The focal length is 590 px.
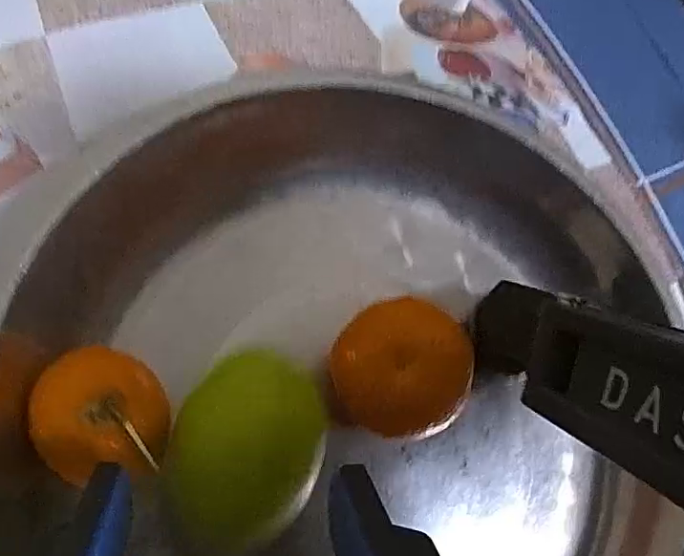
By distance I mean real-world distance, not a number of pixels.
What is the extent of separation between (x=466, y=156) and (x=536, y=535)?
0.433 ft

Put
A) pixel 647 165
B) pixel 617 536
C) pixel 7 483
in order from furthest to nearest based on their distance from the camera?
pixel 647 165, pixel 617 536, pixel 7 483

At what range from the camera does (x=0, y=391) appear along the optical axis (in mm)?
126

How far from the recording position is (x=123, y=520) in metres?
0.094

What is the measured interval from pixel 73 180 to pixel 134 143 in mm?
20

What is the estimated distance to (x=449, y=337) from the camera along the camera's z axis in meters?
0.156

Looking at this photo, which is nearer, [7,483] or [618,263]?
[7,483]

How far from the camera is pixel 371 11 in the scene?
0.814ft

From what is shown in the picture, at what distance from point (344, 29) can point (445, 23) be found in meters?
0.054

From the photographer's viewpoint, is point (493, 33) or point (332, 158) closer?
point (332, 158)

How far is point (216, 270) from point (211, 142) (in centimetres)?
4.0

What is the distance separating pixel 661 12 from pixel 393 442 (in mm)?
357

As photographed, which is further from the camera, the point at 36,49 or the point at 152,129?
the point at 36,49

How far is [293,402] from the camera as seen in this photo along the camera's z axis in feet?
0.479

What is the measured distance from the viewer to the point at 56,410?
12.5cm

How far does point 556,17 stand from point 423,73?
0.379 feet

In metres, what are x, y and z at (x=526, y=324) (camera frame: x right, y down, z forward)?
(0.055, 0.013, 0.169)

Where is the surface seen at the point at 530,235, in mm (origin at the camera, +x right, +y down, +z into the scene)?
(70, -16, 210)

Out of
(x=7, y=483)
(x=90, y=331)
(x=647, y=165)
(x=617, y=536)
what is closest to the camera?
(x=7, y=483)

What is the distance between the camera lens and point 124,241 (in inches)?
6.43

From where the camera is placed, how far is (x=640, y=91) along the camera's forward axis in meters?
0.286

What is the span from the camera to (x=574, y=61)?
0.277m

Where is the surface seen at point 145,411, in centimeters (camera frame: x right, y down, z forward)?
(-4.7, 3.2, 13.4)
